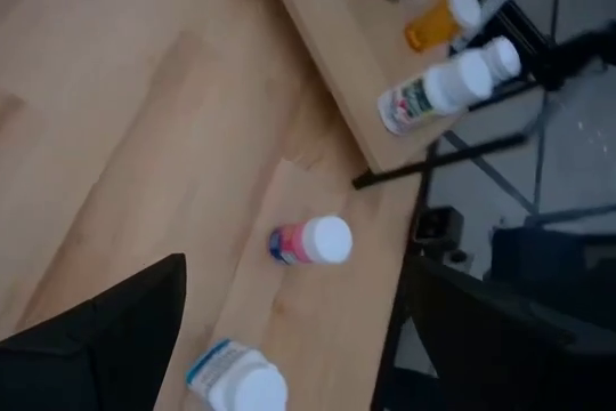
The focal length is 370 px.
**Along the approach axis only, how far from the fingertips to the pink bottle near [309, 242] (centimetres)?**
I'd say 17.5 cm.

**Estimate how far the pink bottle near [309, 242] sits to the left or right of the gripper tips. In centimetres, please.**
2.5 cm to the right to line up with the pink bottle near [309, 242].

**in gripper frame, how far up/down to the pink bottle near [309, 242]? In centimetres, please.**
The up/down move of the end effector in its own frame that lines it up with the pink bottle near [309, 242] is 7.2 cm down.

